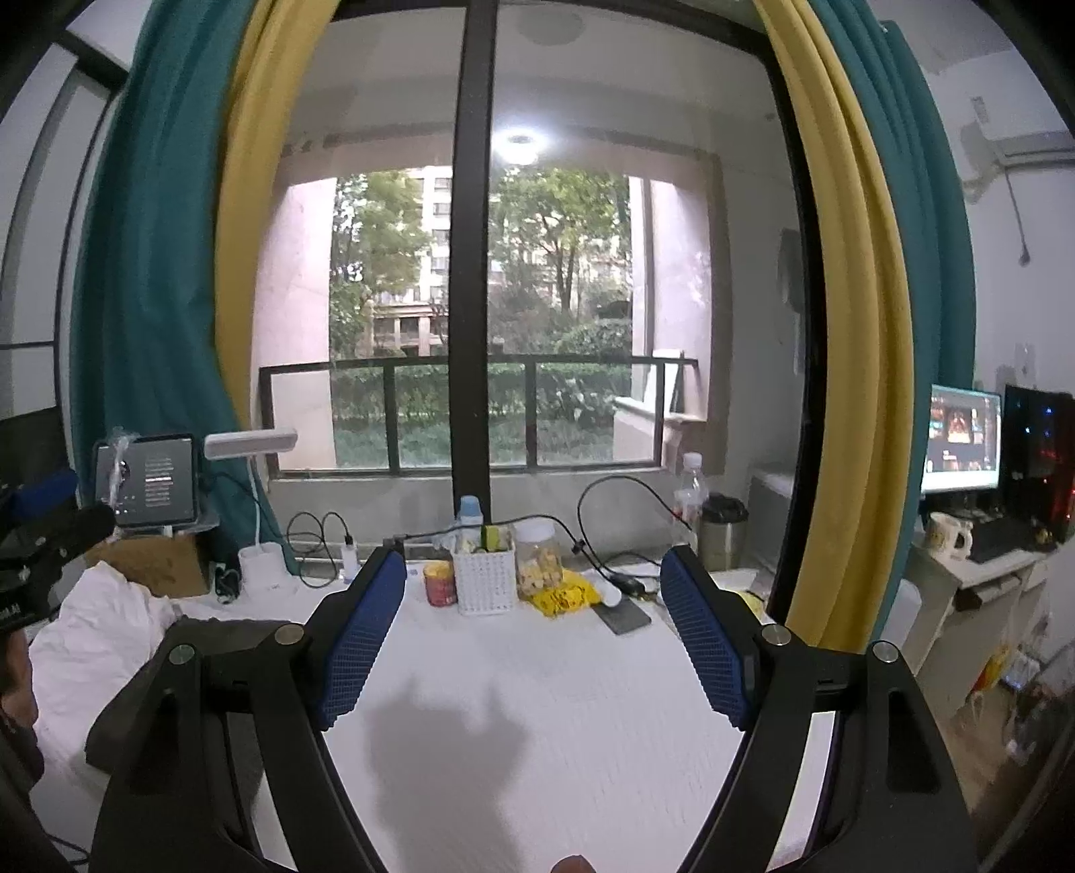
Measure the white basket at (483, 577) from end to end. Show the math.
True span ≈ 9.4 cm
Opposite edges: (455, 585), (515, 580)
Apparent span = √((515 - 455)² + (585 - 580)²) = 60 px
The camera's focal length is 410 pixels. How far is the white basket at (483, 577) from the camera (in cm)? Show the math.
Distance from the camera = focal length · true span / apparent span = 410 · 9.4 / 60 = 64.2 cm
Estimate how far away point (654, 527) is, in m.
0.848
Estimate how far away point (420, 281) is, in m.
0.717
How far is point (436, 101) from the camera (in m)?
0.639
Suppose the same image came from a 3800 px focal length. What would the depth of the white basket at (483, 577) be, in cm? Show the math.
Distance from the camera = focal length · true span / apparent span = 3800 · 9.4 / 60 = 595.3 cm
